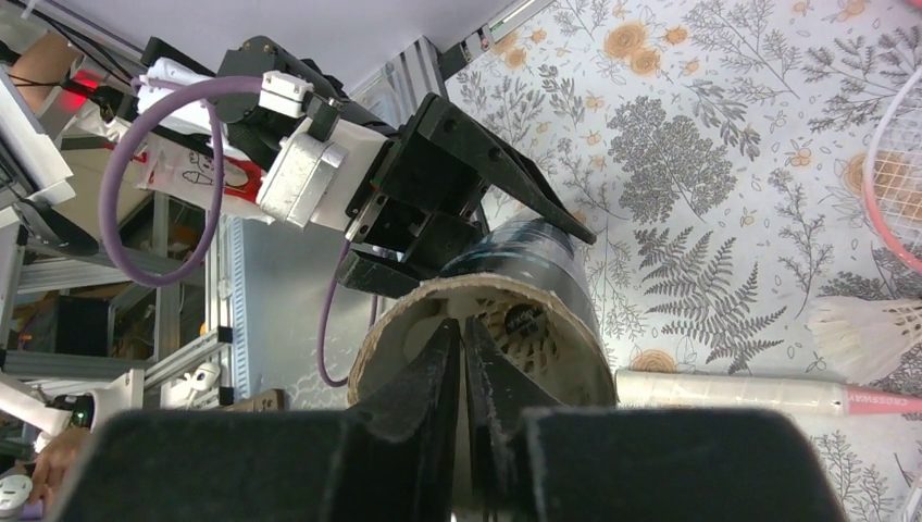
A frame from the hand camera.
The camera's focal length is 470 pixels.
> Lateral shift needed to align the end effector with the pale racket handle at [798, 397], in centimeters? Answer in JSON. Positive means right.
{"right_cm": 25.1}
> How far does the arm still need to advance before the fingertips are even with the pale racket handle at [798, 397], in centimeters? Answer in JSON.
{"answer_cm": 6.7}
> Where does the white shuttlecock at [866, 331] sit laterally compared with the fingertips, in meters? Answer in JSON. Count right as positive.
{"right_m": 0.294}
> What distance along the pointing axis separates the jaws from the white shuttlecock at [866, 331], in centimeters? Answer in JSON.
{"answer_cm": 10.0}
